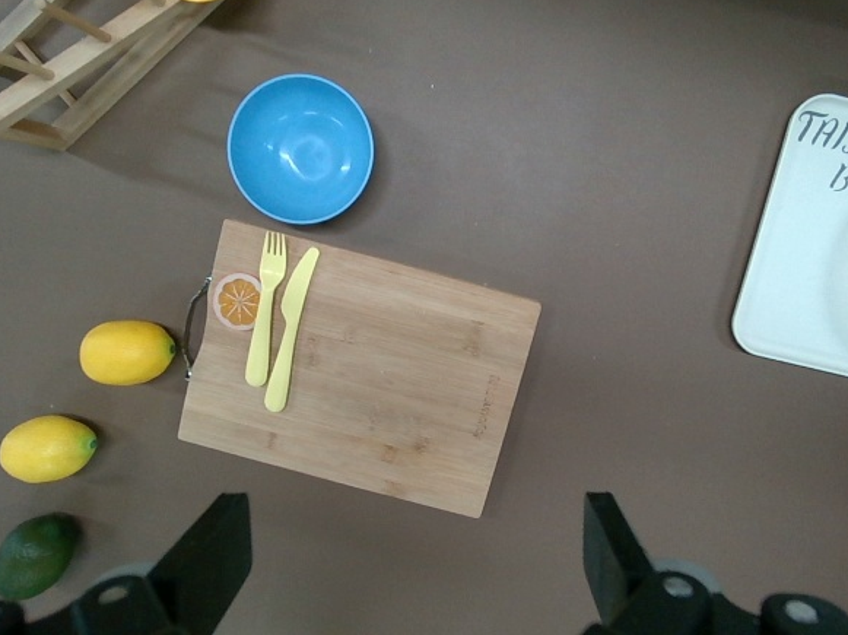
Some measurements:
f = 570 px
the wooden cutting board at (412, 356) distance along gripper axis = 410 millimetres
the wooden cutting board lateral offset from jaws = left: 33 millimetres
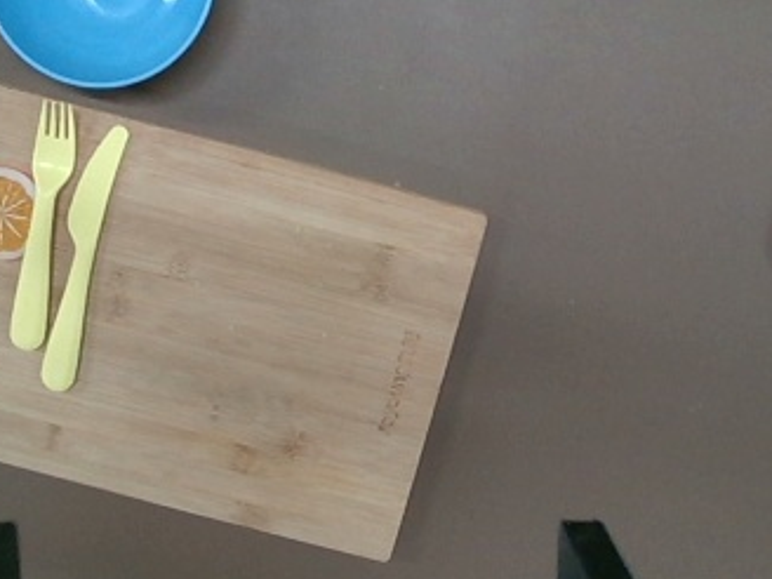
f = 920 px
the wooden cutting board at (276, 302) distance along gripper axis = 409 millimetres
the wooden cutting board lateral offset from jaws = left: 36 millimetres
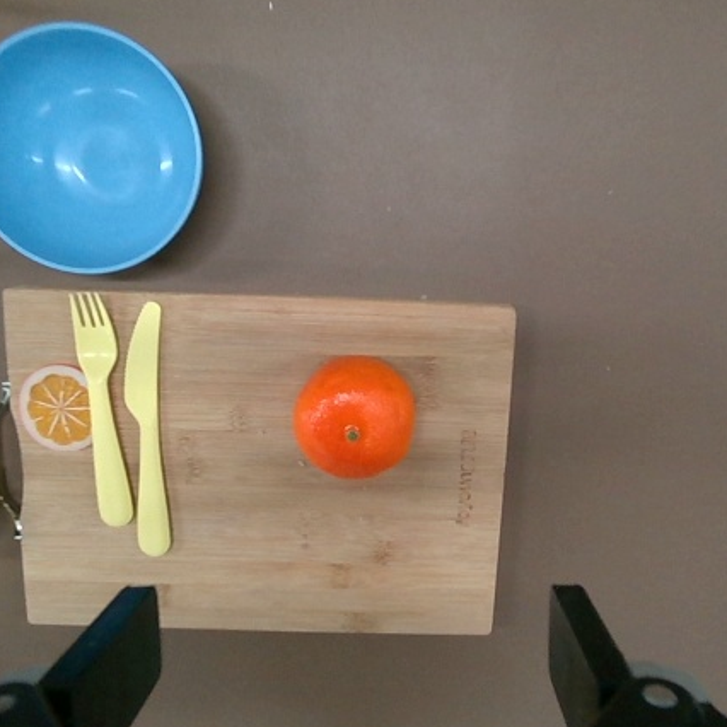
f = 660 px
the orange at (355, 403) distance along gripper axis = 220 millimetres
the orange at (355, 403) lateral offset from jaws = left: 14 millimetres
